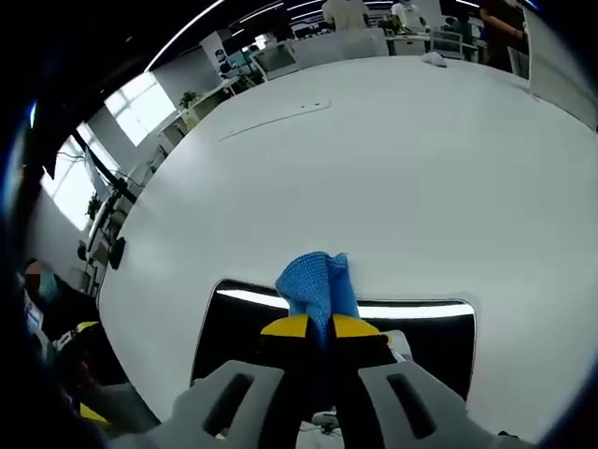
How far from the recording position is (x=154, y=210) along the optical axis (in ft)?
1.179

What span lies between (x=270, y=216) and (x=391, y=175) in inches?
5.23

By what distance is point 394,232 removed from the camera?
0.150 metres

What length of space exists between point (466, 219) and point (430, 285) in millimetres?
70

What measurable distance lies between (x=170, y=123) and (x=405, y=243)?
5.092 m

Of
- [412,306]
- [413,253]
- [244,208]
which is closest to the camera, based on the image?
[412,306]

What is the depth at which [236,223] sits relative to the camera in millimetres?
219

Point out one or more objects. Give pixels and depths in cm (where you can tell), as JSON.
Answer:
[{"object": "mirror", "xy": [420, 341]}, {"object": "blue cloth", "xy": [316, 286], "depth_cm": 10.4}]

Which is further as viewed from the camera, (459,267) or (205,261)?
(205,261)

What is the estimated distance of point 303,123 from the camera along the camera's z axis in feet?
1.018

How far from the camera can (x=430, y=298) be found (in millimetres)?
114

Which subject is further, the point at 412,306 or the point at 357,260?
the point at 357,260

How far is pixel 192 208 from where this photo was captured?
0.918 feet

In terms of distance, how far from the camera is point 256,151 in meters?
0.305

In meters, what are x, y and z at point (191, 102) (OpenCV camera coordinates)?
(-2.624, -2.755, 3.075)

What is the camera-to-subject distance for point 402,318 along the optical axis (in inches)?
4.35

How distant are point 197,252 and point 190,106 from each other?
4.366 m

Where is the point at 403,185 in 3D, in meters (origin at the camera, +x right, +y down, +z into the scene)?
(0.089, -0.040, 0.172)
